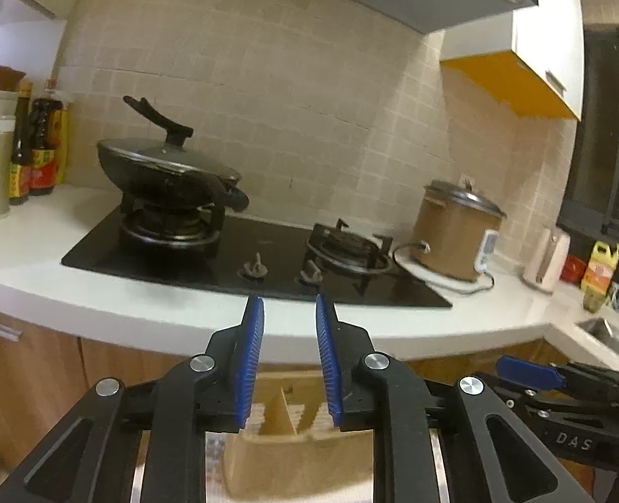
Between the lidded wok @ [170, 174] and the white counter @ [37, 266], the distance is 26 centimetres.
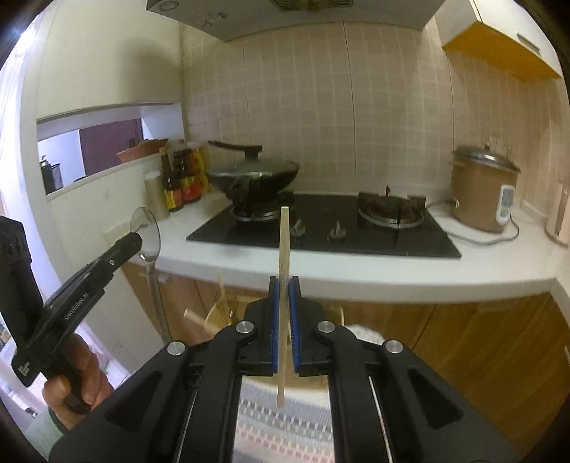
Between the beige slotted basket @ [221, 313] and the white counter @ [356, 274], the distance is 26 centimetres.
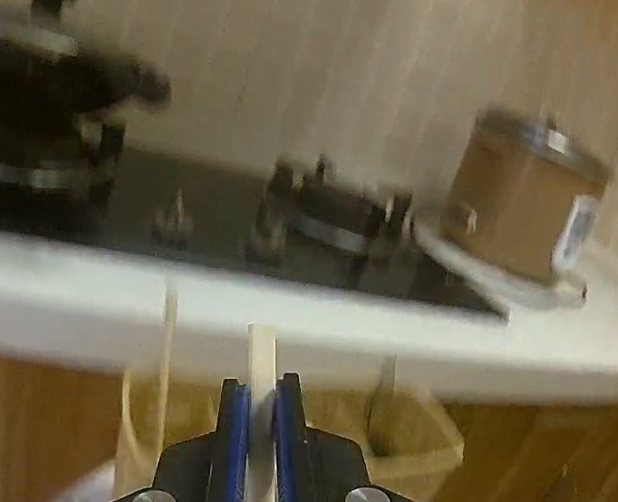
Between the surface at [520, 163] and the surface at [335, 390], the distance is 64 centimetres.
